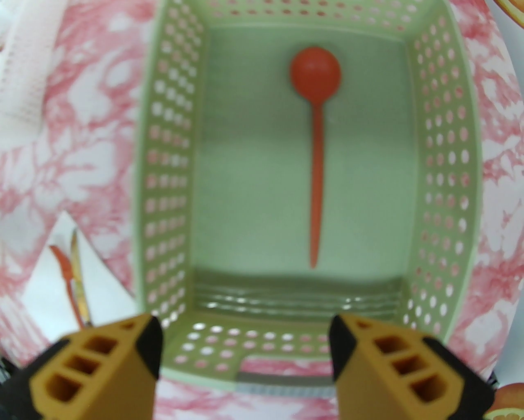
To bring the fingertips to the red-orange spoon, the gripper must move 0.051 metres right, 0.086 metres up and 0.155 metres forward.
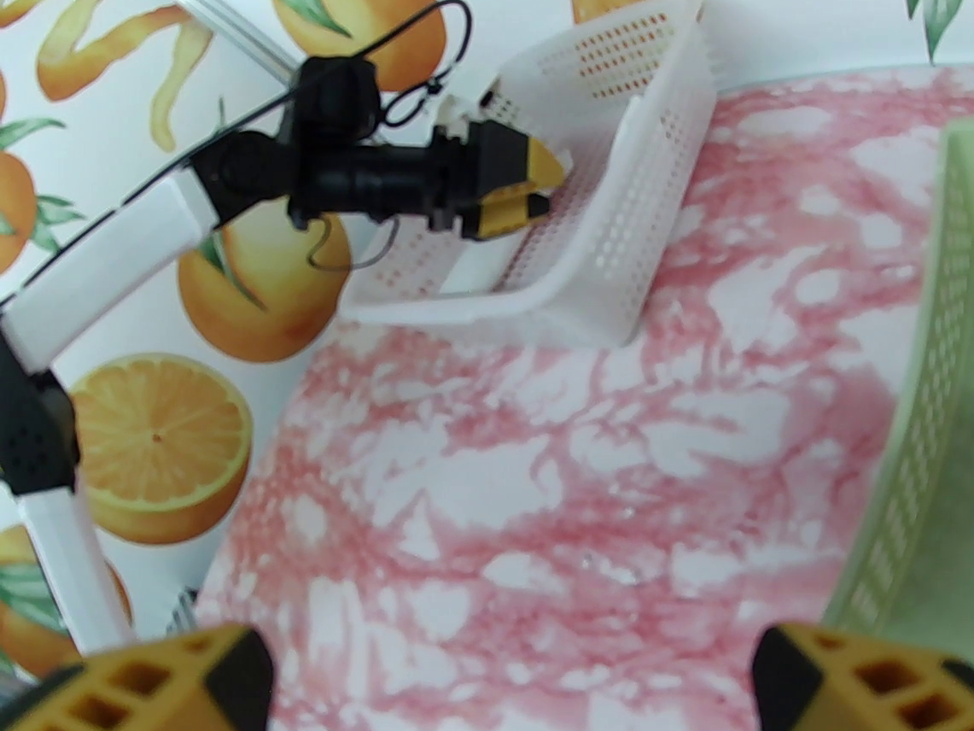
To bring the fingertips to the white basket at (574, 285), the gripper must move 0.030 metres right, 0.000 metres up and 0.229 metres forward.
